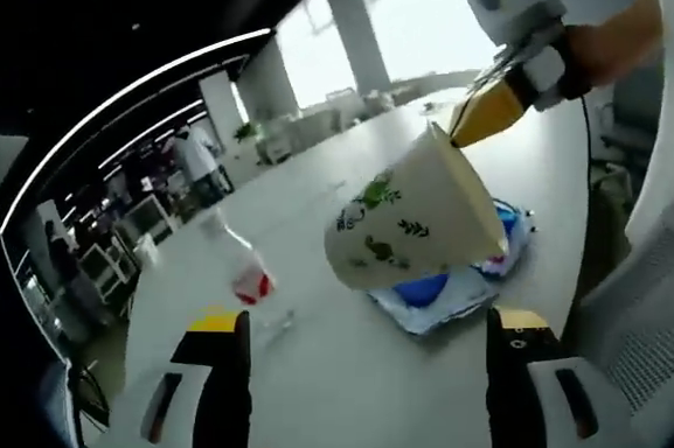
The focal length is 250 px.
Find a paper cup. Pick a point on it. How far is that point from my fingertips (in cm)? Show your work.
Where the fingertips would meet: pixel (356, 303), depth ≈ 12.4 cm
Paper cup: pixel (425, 219), depth ≈ 9.7 cm
Forward = object depth - fingertip depth = 9.7 - 12.4 = -2.7 cm
Right of the fingertips ≈ 2.8 cm
Down from the fingertips ≈ -4.6 cm
Straight-line distance = √(forward² + right² + down²) = √((-2.7)² + 2.8² + (-4.6)²) = 6.0 cm
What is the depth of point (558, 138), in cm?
50.7
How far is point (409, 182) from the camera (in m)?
0.10
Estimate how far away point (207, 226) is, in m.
0.23
